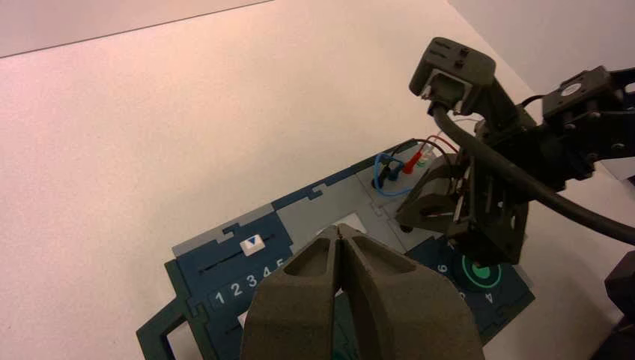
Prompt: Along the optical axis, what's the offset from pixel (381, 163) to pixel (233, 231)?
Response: -6.8 cm

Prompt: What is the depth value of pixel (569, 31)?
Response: 56.3 cm

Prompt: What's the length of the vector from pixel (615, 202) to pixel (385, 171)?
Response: 47.1 cm

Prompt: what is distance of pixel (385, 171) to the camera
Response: 36.2 cm

